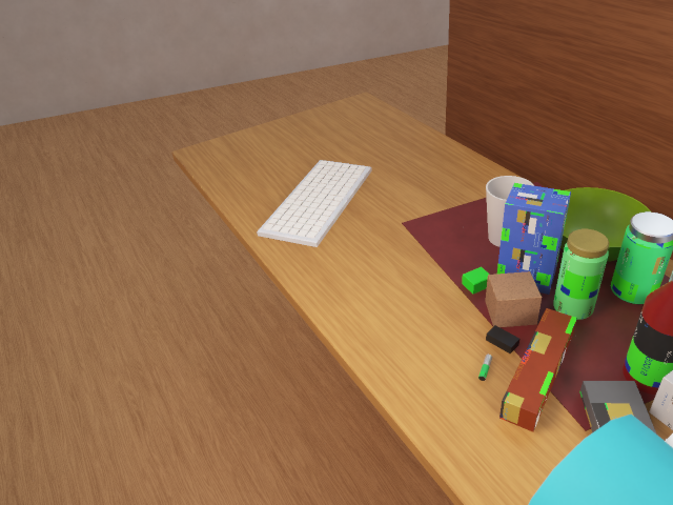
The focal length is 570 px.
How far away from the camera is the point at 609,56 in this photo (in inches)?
50.63

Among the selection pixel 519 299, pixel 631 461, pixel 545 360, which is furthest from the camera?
pixel 519 299

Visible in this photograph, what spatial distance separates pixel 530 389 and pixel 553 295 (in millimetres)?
245

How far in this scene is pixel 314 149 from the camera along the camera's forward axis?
1413 mm

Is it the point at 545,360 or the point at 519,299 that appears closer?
the point at 545,360

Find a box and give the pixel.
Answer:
(512, 299)

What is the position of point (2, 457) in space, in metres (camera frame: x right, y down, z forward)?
(-0.915, 0.562, 1.605)

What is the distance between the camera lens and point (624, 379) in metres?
0.784

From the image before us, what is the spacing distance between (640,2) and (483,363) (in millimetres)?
887

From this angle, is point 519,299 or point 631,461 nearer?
point 631,461

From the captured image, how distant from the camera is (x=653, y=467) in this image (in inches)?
9.18

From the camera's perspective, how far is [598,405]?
0.724 m

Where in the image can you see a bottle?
(665,329)

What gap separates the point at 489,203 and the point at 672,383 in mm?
427

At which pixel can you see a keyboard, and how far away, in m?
(315,203), 1.186 m

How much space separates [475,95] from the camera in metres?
1.736

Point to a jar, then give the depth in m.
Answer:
(644, 257), 0.836 m

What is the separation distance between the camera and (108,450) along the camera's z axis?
5.209 ft

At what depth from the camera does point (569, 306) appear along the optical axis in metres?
0.865

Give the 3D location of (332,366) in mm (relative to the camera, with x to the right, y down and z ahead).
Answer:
(-10, 351, 1750)

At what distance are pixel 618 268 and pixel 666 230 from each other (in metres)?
0.097
